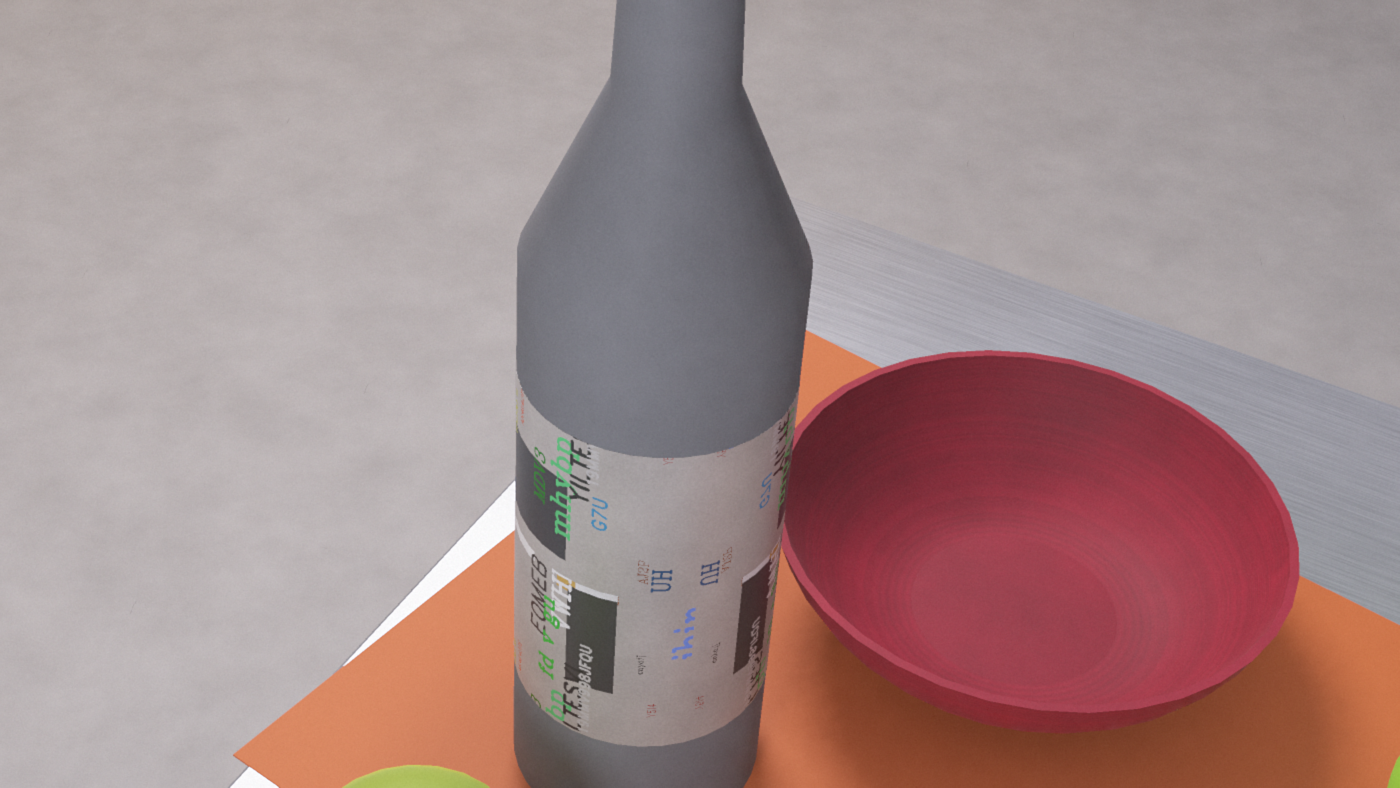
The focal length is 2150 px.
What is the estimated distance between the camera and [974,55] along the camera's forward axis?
2215 millimetres

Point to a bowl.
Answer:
(1036, 540)

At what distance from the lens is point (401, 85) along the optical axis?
2105mm

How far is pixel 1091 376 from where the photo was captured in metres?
0.751

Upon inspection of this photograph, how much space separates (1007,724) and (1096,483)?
0.136 metres

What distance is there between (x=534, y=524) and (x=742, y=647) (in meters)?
0.072

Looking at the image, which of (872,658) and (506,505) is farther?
(506,505)

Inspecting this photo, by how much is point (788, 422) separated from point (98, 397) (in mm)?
1259

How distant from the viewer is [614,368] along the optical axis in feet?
1.735

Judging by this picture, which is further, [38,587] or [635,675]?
[38,587]

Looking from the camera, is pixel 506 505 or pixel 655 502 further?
pixel 506 505

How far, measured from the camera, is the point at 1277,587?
2.235 feet

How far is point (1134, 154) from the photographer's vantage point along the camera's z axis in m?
2.089

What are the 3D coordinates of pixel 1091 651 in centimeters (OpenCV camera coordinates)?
(12.8, 8.4, 70.5)

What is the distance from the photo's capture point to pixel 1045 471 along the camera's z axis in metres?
0.756

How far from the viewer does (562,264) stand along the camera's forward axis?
0.527 meters

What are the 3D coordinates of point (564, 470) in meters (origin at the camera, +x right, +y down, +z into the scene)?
(-0.035, 0.020, 0.558)

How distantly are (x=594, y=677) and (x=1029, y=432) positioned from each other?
225mm
